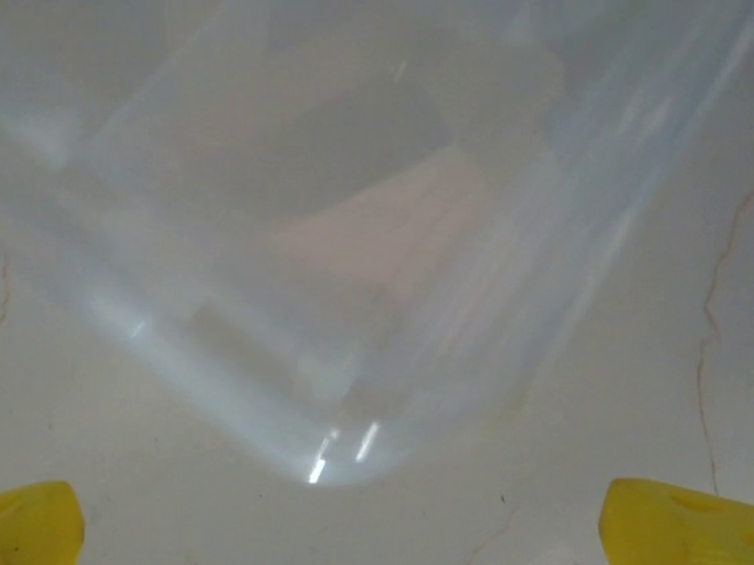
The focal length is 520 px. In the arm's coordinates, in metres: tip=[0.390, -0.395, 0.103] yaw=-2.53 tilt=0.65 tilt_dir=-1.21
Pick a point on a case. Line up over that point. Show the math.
Case: pixel (331, 261)
Spot straight below the gripper: (295, 465)
Offset right in the image ≈ 0.011 m
Offset up in the image ≈ 0.067 m
Image right, in the arm's axes = (cos(yaw), sin(yaw)) = (cos(-2.53), sin(-2.53)) = (-0.819, -0.574)
Image up, in the arm's axes = (-sin(yaw), cos(yaw)) = (0.574, -0.819)
Move = offset right × image right + offset up × image up = 0.011 × (-0.819, -0.574) + 0.067 × (0.574, -0.819) = (0.029, -0.061) m
Goal = tip + move = (0.390, -0.395) + (0.029, -0.061) = (0.419, -0.456) m
Distance to move = √(0.029² + (-0.061)²) = 0.068 m
Lined up already (within 0.02 m)? 0.068 ≥ 0.02, so no
